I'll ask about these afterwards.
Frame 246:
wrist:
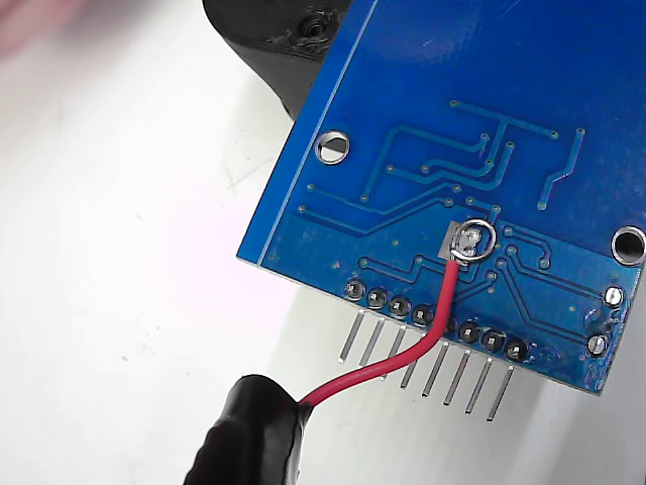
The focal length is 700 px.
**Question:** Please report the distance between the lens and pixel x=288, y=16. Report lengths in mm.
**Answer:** Around 186 millimetres.

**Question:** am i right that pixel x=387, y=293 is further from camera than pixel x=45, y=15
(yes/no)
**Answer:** No.

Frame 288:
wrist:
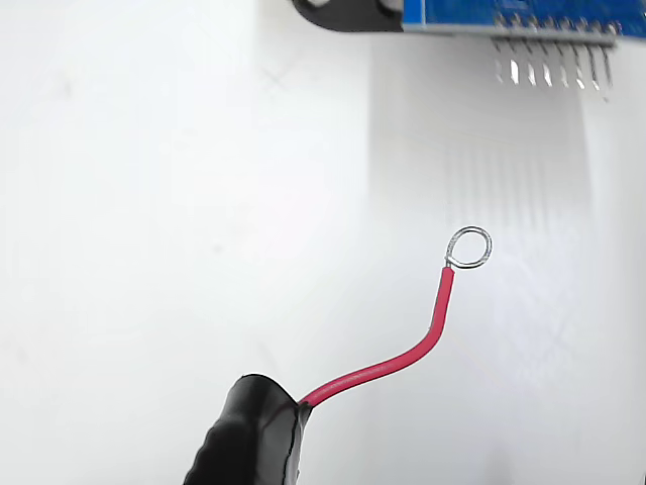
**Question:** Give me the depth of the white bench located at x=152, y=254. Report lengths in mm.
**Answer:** Around 265 millimetres.

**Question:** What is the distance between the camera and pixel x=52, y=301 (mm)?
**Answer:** Around 263 millimetres.

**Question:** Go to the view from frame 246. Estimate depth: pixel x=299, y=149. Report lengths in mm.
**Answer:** Around 168 millimetres.

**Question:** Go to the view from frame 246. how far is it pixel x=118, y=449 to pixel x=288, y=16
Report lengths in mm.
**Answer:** Around 173 millimetres.

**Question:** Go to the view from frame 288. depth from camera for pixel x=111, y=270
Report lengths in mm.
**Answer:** Around 264 millimetres.

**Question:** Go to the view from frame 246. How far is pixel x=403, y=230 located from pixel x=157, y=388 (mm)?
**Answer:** Around 137 millimetres.

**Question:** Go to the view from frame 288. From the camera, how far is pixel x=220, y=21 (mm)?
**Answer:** Around 299 millimetres.

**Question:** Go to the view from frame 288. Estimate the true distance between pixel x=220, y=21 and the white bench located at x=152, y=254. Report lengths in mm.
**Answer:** Around 113 millimetres.

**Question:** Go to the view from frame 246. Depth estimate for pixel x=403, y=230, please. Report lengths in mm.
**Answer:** Around 157 millimetres.

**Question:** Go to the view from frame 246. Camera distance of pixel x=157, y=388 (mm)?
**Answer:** Around 250 millimetres.

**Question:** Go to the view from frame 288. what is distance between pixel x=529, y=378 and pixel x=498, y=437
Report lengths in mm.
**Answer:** Around 24 millimetres.

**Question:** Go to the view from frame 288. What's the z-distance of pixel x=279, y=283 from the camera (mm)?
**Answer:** Around 255 millimetres.

